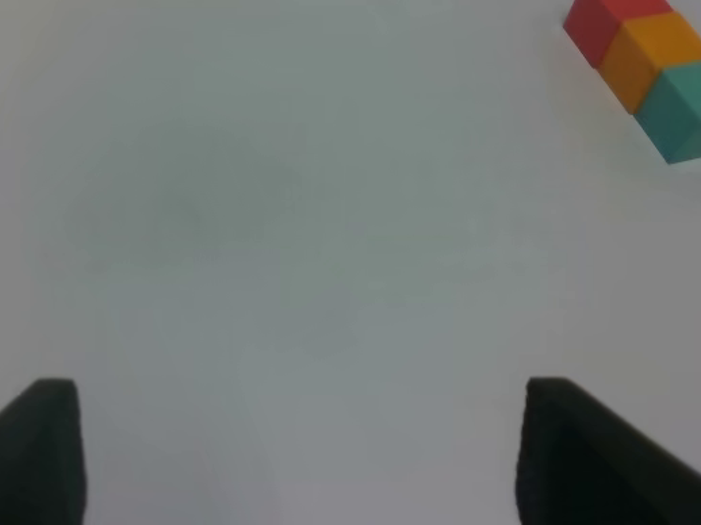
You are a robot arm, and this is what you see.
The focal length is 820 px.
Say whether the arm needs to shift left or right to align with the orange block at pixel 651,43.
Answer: right
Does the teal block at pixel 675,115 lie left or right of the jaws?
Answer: right
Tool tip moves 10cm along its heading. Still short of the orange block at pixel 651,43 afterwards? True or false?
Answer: True.
